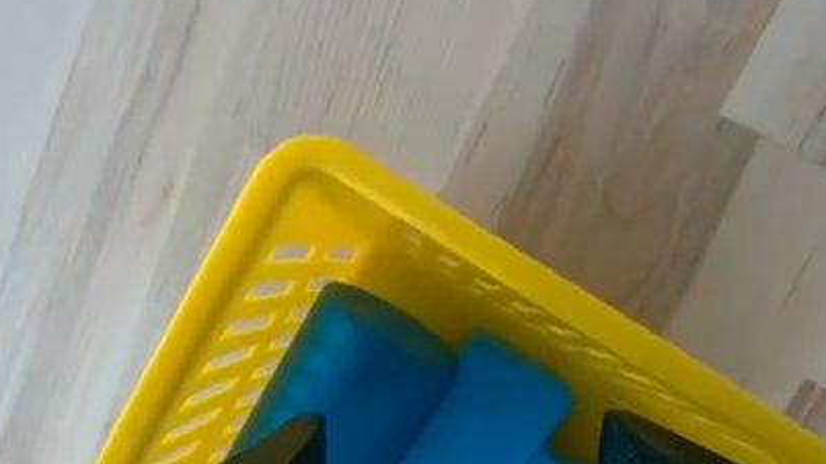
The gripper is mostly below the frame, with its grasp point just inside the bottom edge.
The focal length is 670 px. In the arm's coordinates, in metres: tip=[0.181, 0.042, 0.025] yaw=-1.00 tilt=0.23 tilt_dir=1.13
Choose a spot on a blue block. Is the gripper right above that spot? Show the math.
Blue block: at (504, 405)
Spot straight below the gripper: (477, 416)
Offset right in the image ~ 0.005 m
Offset up in the image ~ 0.003 m
Image right, in the arm's axes = (cos(yaw), sin(yaw)) = (cos(-1.00), sin(-1.00)) = (0.540, -0.841)
Image up, in the arm's axes = (-sin(yaw), cos(yaw)) = (0.841, 0.540)
Move = offset right * image right + offset up * image up = 0.005 * (0.540, -0.841) + 0.003 * (0.841, 0.540) = (0.005, -0.003) m
Target = tip + move = (0.181, 0.042) + (0.005, -0.003) = (0.186, 0.039) m
Distance to move = sqrt(0.005**2 + (-0.003)**2) = 0.006 m
Lined up (within 0.02 m)? 0.006 < 0.02, so yes
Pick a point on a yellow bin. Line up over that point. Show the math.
Yellow bin: at (409, 259)
Spot straight below the gripper: (477, 416)
Offset right in the image ~ -0.016 m
Offset up in the image ~ 0.029 m
Image right, in the arm's axes = (cos(yaw), sin(yaw)) = (cos(-1.00), sin(-1.00)) = (0.540, -0.841)
Image up, in the arm's axes = (-sin(yaw), cos(yaw)) = (0.841, 0.540)
Move = offset right * image right + offset up * image up = -0.016 * (0.540, -0.841) + 0.029 * (0.841, 0.540) = (0.016, 0.029) m
Target = tip + move = (0.181, 0.042) + (0.016, 0.029) = (0.197, 0.071) m
Distance to move = sqrt(0.016**2 + 0.029**2) = 0.033 m
Lined up already (within 0.02 m)? 0.033 >= 0.02, so no
